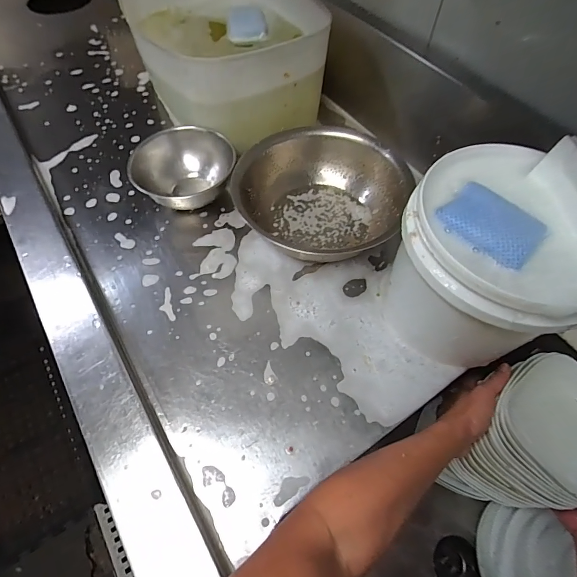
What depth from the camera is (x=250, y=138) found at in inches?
26.12

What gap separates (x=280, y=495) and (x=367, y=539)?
11.9 centimetres

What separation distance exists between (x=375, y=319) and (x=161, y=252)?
352 mm

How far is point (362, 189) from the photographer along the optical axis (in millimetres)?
628

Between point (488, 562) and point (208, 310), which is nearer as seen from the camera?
point (208, 310)

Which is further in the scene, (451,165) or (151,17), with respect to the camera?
(151,17)

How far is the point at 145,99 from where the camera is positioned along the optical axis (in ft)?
2.603

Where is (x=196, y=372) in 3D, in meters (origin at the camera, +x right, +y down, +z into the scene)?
(-0.124, 0.113, 0.487)

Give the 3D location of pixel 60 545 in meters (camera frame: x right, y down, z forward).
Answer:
(-0.672, 0.757, 1.068)

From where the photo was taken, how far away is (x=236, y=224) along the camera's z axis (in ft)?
2.024

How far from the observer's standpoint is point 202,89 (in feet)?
1.939

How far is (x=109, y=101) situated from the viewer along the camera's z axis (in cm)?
78.5

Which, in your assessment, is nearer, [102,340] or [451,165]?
[451,165]

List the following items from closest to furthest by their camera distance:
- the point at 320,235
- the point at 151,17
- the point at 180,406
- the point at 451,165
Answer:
the point at 451,165 < the point at 180,406 < the point at 320,235 < the point at 151,17

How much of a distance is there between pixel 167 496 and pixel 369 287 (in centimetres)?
38.0

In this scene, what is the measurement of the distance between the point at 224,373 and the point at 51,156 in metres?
0.558

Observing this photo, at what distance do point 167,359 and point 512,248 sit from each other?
0.433 meters

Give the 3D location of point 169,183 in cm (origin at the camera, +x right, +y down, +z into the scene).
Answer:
(-21.8, -19.1, 66.1)

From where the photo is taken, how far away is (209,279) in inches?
22.20

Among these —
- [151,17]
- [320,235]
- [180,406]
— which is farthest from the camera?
[151,17]

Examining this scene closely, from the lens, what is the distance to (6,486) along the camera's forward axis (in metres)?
1.136

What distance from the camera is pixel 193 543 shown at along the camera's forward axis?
37.2cm

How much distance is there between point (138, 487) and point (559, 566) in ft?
1.921
